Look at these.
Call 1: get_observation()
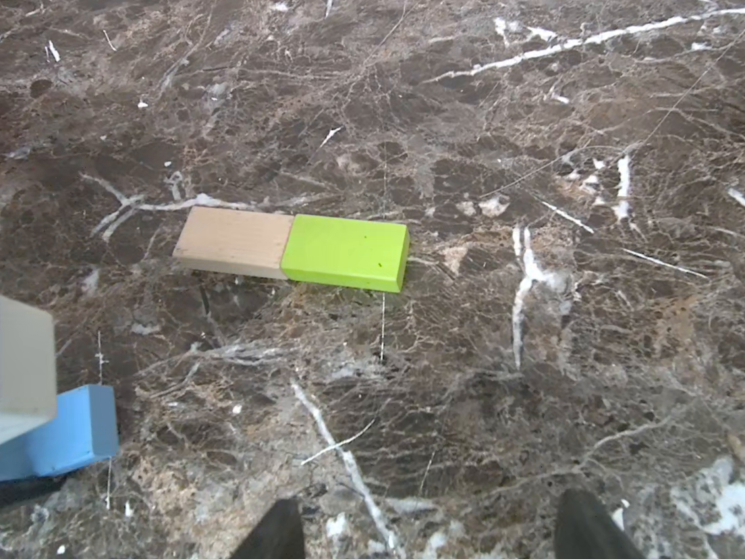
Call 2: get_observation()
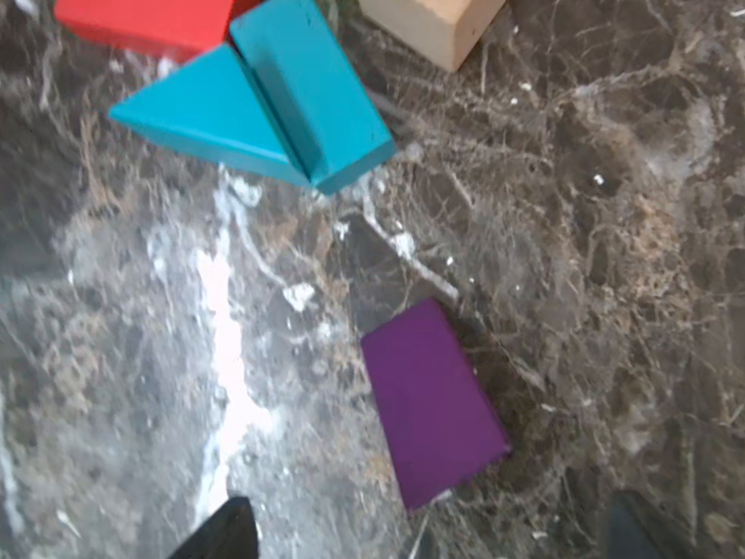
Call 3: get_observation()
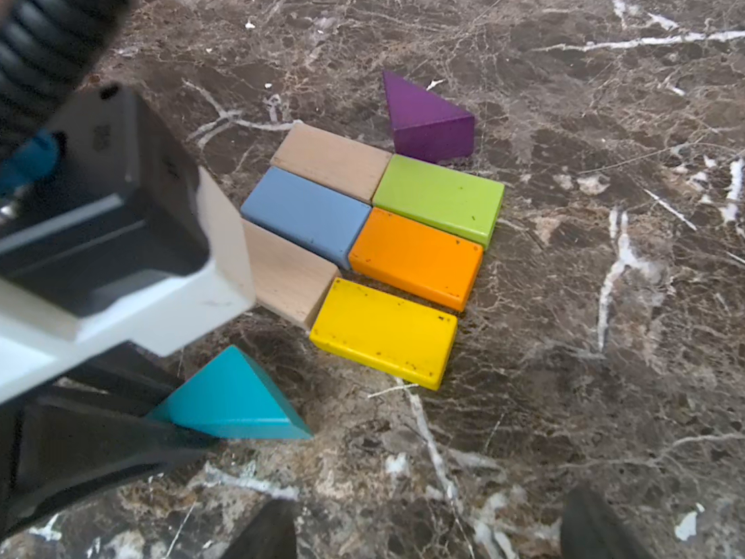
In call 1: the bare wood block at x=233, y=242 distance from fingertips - 18.3 cm
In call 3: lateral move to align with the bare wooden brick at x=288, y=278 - 6.8 cm to the left
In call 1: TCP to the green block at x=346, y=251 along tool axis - 14.1 cm
